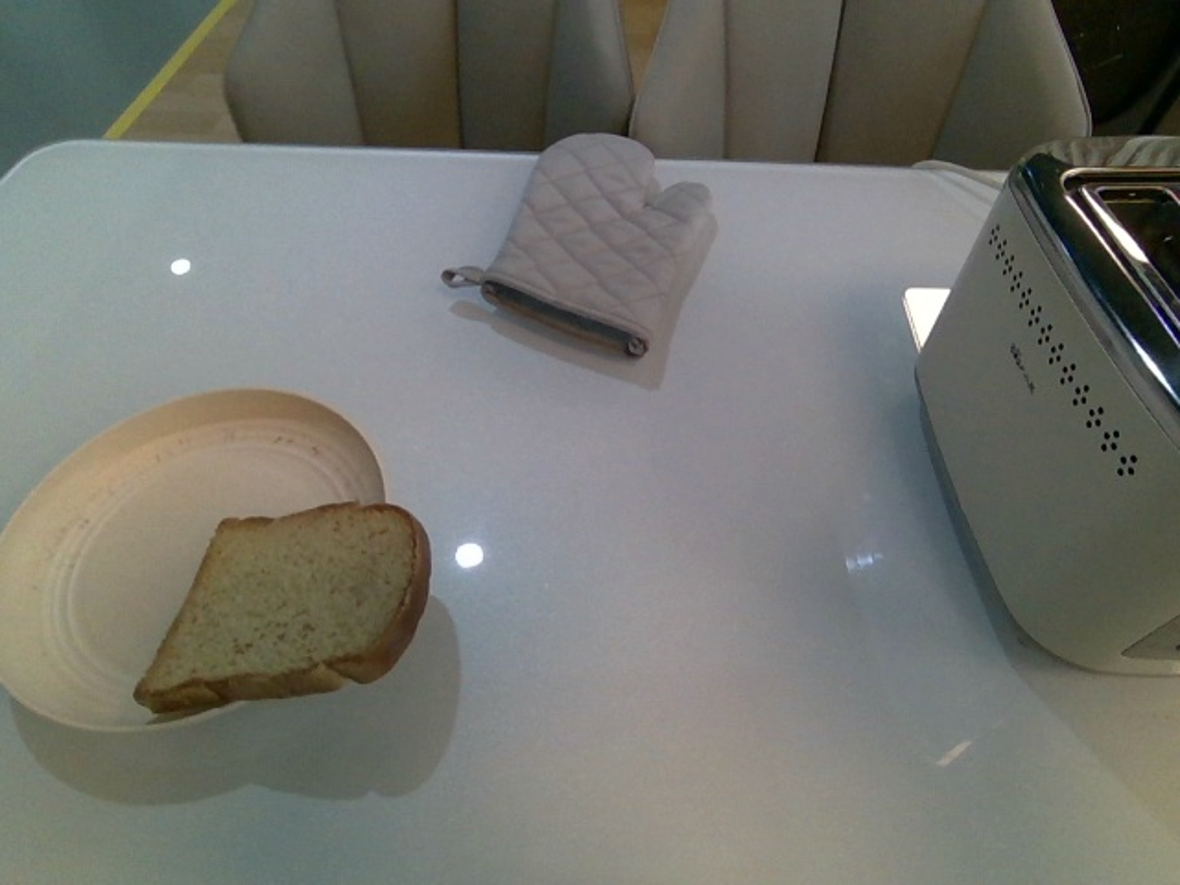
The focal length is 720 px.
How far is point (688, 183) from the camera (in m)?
0.674
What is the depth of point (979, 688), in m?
0.407
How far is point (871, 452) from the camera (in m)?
0.531
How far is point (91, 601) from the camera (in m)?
0.431
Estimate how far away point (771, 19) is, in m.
0.764
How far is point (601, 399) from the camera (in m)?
0.568
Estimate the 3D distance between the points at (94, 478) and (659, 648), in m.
0.381
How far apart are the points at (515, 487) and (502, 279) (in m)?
0.181
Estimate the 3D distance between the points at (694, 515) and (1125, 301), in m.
0.262
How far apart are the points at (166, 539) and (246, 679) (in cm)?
15.1
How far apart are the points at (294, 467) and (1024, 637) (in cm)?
46.4
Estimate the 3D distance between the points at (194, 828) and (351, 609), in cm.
13.6
